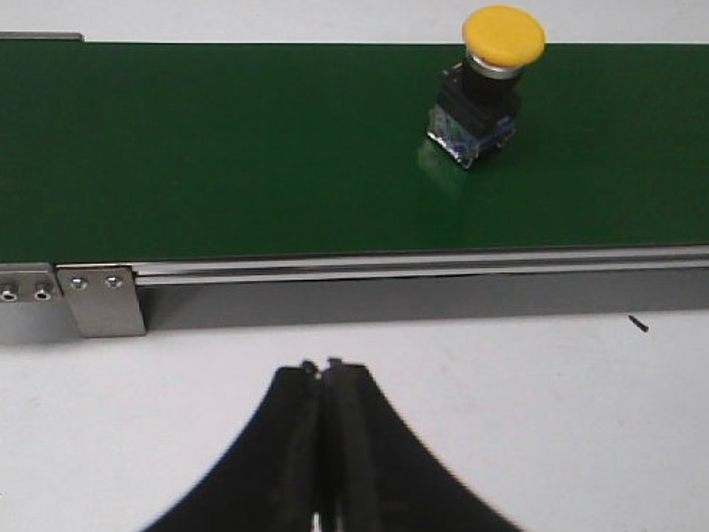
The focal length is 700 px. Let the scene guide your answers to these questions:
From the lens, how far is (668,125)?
1.353ft

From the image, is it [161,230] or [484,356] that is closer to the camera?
[161,230]

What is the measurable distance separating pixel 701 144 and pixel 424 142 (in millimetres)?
158

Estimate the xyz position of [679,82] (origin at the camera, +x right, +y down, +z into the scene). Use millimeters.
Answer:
(195, -110, 434)

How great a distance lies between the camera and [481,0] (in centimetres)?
56.6

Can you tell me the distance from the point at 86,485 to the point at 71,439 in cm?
2.5

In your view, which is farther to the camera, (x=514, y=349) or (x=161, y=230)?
(x=514, y=349)

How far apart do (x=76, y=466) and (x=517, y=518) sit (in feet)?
0.708

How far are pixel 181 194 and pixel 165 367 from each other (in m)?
0.094

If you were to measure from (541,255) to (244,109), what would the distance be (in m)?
0.174

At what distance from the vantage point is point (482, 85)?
13.29 inches

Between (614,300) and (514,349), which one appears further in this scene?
(614,300)

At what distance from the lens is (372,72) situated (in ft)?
1.334

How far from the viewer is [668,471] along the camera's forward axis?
377 millimetres

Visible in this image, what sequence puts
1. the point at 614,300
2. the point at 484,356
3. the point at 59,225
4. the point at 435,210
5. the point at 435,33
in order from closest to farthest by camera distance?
the point at 59,225, the point at 435,210, the point at 484,356, the point at 614,300, the point at 435,33

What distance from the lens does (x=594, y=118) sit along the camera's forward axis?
0.408 metres

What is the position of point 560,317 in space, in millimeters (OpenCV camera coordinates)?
(119, 30, 418)

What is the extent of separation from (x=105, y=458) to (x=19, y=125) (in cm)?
17.4

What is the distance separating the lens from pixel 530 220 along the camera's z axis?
0.363 metres

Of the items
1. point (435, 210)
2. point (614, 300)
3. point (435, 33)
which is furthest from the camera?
point (435, 33)

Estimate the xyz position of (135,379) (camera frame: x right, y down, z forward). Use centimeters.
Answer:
(-11.4, 5.9, 36.4)

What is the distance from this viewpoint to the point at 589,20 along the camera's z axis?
22.38 inches

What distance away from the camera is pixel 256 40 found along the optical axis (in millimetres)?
510
